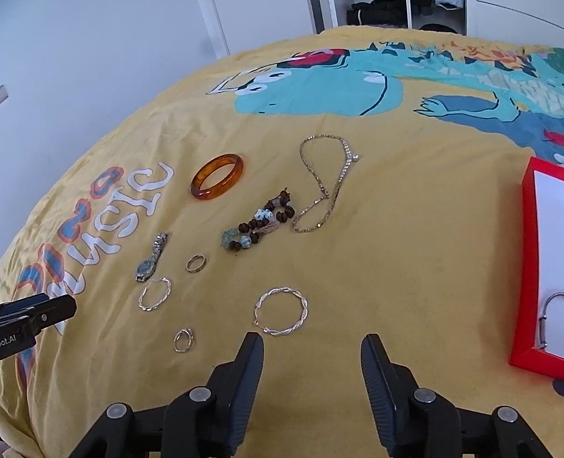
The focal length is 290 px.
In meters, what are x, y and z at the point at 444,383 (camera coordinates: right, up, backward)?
(0.099, -0.094, -0.137)

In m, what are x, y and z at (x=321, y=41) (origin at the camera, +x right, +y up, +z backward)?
(0.114, 0.653, -0.831)

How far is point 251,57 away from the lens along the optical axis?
0.902 m

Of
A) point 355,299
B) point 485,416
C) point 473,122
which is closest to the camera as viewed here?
point 485,416

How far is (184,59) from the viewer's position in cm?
184.1

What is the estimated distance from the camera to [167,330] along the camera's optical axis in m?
0.217

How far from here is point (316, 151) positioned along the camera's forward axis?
334mm

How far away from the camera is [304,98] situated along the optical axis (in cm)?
46.5

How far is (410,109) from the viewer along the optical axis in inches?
14.50

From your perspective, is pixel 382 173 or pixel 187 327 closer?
pixel 187 327

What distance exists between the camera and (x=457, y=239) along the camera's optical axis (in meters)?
0.205

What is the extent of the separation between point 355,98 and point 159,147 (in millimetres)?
343

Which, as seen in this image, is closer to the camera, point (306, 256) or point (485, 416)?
point (485, 416)

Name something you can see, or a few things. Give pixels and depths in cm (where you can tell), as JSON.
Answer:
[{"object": "beaded bracelet", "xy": [258, 225]}, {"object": "chain necklace", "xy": [327, 183]}, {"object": "small ring", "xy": [196, 262]}, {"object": "red box", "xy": [533, 271], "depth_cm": 14.4}, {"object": "small earring", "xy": [183, 340], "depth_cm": 20.7}]

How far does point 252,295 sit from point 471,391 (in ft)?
0.573

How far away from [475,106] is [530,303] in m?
0.360

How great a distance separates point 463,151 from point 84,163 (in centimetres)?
82.7

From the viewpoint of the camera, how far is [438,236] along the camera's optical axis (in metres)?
0.212
